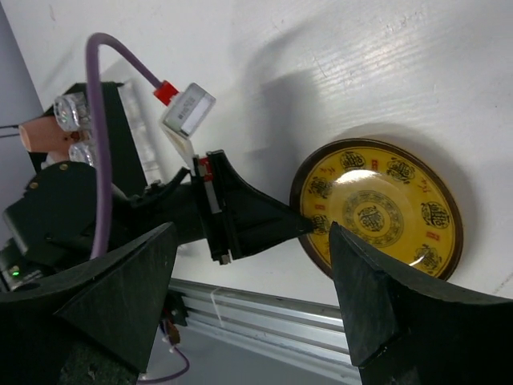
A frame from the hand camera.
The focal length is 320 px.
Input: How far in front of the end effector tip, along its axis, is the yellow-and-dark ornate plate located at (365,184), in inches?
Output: 3.9 in from the fingertips.
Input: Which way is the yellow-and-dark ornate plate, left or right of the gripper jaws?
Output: Pretty sure it's right.
